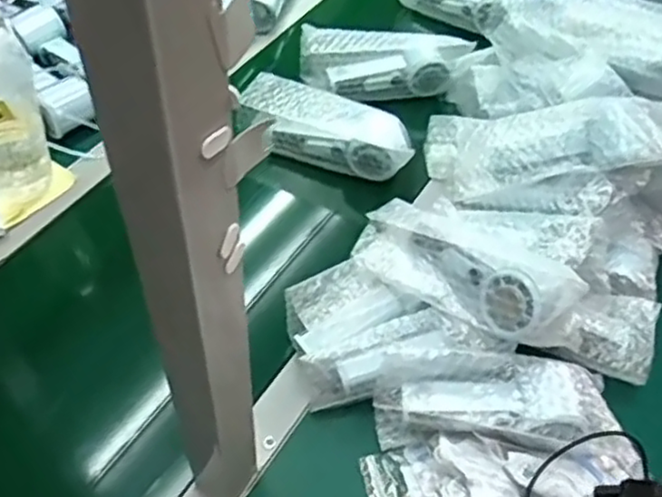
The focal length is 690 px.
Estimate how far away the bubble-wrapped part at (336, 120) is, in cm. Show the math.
Endpoints: (238, 100), (412, 157)
True size ≈ 21.3 cm
Size in the image = √((412 - 238)² + (157 - 100)²) = 183 px
Depth = focal length · true size / size in the image = 690 · 21.3 / 183 = 80.3 cm
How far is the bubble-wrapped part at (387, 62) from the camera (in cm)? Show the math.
Endpoints: (300, 36), (474, 50)
True size ≈ 22.1 cm
Size in the image = √((474 - 300)² + (50 - 36)²) = 175 px
Depth = focal length · true size / size in the image = 690 · 22.1 / 175 = 87.1 cm
